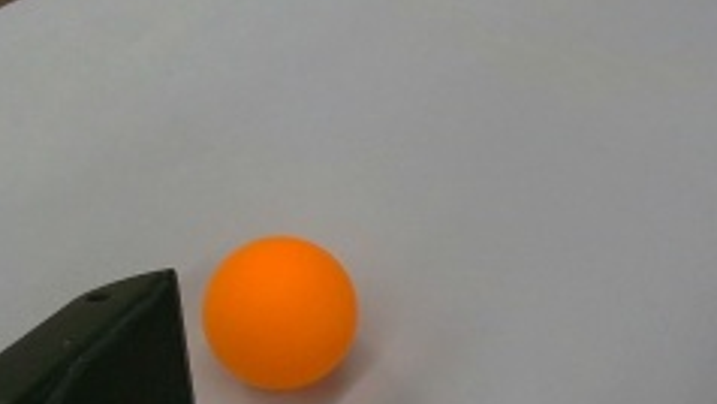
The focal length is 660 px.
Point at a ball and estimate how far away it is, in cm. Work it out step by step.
Position in the image: (281, 315)
Edge pixels: (280, 236), (280, 390)
Span in pixels = 390 - 236 = 154 px
True span ~ 4.0 cm
Depth = focal length * true span / span in pixels = 660 * 4.0 / 154 = 17.1 cm
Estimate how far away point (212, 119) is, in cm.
23.0
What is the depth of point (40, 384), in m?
0.064
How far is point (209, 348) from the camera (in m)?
0.185
